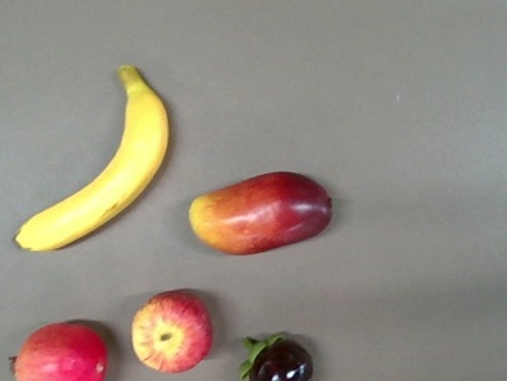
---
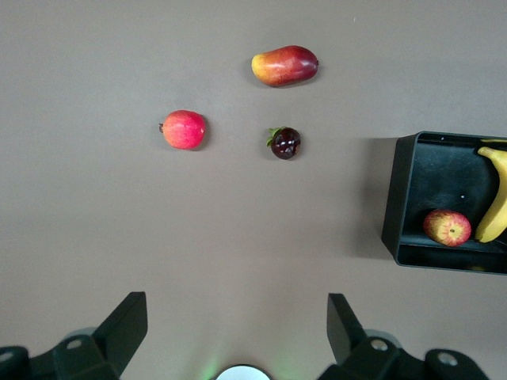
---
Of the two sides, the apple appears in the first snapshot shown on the left.
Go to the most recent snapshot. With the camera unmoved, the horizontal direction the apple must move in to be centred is left.
